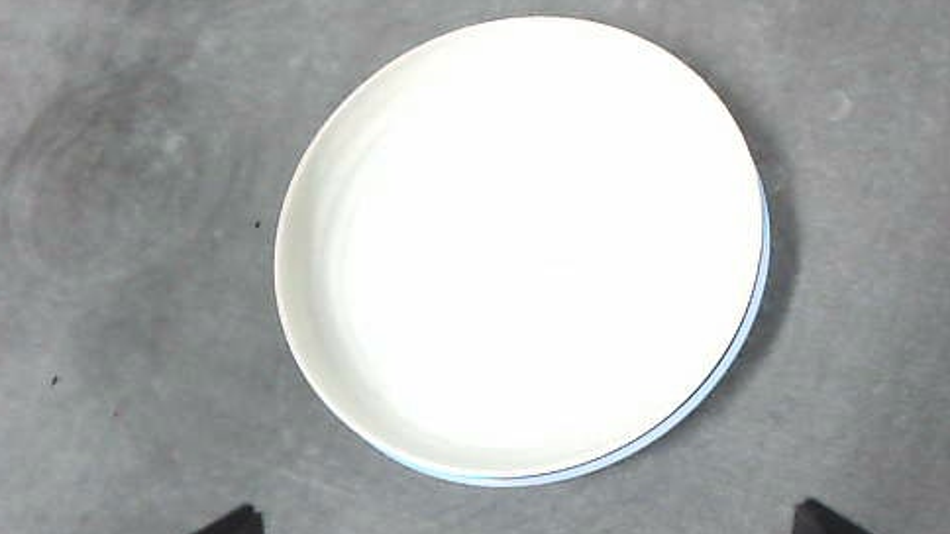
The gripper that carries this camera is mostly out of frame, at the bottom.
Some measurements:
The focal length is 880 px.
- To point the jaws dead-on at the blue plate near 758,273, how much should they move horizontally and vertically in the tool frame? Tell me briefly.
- It's 8.7 cm to the right and 3.3 cm down.
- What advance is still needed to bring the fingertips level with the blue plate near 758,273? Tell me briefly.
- It's 21.5 cm.
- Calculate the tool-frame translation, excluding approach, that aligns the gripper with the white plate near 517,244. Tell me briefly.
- You'd move 0.5 cm to the left and 3.8 cm down.
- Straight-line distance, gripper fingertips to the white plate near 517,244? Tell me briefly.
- The white plate near 517,244 is 27.4 cm away.
